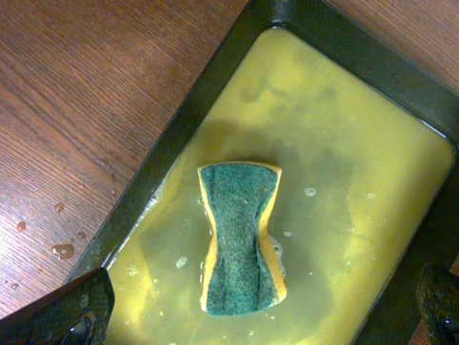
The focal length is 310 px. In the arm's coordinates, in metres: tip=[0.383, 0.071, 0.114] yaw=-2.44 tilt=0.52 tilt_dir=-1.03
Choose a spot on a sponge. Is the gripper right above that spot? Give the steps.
Sponge: at (244, 287)
Where the gripper would land: (251, 238)
Offset right in the picture: about -0.004 m
Offset up in the picture: about -0.028 m
Picture right, in the arm's axes = (cos(yaw), sin(yaw)) = (cos(-2.44), sin(-2.44)) = (-0.764, -0.645)
Picture up, in the arm's axes = (-sin(yaw), cos(yaw)) = (0.645, -0.764)
Move = offset right * picture right + offset up * picture up = -0.004 * (-0.764, -0.645) + (-0.028) * (0.645, -0.764) = (-0.015, 0.024) m
New position = tip + move = (0.383, 0.071) + (-0.015, 0.024) = (0.368, 0.095) m
Length of the move = sqrt((-0.015)^2 + 0.024^2) = 0.028 m
Lined up (within 0.02 m)? 0.028 >= 0.02, so no
